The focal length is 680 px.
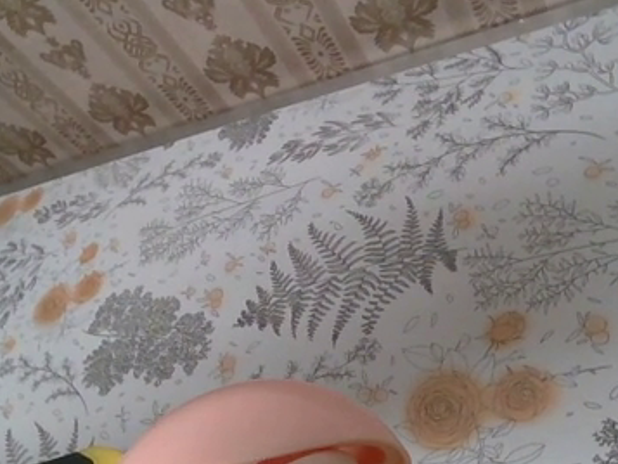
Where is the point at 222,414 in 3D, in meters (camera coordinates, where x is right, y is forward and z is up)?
(-0.013, 0.096, -0.026)

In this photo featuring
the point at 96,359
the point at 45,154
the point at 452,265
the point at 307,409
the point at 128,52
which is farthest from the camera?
the point at 45,154

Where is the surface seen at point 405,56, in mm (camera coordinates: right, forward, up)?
(76, 541, 138)

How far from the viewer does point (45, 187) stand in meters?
0.690

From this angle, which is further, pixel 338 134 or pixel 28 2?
pixel 28 2

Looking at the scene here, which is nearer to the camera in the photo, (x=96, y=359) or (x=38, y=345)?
(x=96, y=359)

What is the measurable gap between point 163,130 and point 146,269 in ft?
0.564

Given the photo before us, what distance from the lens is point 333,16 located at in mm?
539

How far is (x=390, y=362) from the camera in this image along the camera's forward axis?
0.391 metres

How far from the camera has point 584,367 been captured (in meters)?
0.338

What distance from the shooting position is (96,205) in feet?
2.058

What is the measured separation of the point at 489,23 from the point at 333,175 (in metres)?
0.170

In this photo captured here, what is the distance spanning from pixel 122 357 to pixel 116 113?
0.880 ft

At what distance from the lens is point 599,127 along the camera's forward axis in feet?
1.350

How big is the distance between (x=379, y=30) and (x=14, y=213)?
0.413 meters

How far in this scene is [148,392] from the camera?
0.470 metres

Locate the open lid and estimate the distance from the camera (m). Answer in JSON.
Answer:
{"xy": [236, 444], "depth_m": 0.092}

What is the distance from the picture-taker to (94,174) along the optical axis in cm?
65.9
